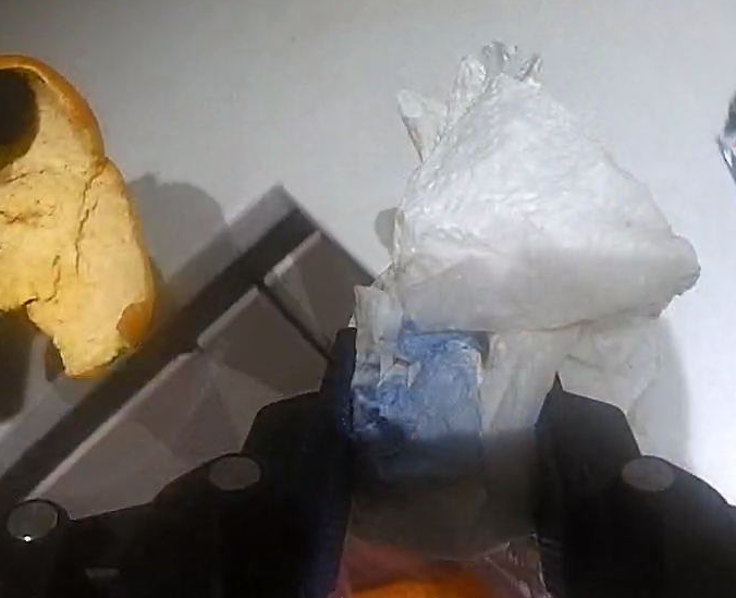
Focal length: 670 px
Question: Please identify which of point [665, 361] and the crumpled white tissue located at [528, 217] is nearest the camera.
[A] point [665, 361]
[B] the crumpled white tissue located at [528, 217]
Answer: [B] the crumpled white tissue located at [528, 217]

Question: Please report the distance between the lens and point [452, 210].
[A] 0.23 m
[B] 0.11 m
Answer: [B] 0.11 m

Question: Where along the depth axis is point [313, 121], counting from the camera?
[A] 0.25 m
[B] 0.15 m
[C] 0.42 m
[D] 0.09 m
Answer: [A] 0.25 m

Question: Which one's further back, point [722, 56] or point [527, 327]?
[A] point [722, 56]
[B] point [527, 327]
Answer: [A] point [722, 56]

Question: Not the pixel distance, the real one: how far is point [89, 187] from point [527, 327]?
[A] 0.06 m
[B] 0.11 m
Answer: [B] 0.11 m

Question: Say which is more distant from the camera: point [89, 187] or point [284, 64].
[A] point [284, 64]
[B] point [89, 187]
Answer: [A] point [284, 64]

